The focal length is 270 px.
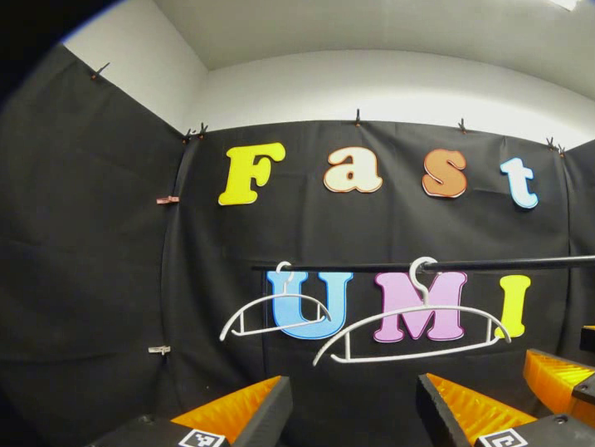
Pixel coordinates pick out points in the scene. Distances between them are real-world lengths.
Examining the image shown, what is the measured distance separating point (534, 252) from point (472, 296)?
36.4cm

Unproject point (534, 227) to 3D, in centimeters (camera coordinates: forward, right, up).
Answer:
(78.1, 96.7, 2.5)

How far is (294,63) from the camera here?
1396 millimetres

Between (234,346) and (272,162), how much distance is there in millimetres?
874

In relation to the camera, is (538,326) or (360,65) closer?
(538,326)

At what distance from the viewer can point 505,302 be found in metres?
0.744

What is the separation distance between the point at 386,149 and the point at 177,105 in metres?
1.300

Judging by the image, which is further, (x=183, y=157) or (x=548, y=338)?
(x=183, y=157)

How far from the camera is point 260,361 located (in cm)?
91.8

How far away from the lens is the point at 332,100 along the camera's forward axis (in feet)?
4.102

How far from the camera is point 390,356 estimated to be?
2.641 ft

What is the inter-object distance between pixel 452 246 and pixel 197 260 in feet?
3.371

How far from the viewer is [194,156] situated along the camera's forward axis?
121.0 cm

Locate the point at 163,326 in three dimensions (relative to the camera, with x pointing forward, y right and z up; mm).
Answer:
(992, -621, -473)

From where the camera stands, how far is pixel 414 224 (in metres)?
0.927

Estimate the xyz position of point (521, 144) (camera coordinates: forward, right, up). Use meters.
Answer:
(0.859, 0.992, 0.477)

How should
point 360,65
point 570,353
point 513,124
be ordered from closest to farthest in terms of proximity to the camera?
point 570,353, point 513,124, point 360,65

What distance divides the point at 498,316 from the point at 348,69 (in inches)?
65.19

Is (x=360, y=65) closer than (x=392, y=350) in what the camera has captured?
No

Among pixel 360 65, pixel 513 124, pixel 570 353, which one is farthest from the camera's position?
pixel 360 65

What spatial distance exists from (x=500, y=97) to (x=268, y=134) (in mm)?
1302

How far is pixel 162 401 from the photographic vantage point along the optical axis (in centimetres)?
79.8

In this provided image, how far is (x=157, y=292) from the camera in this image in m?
1.014
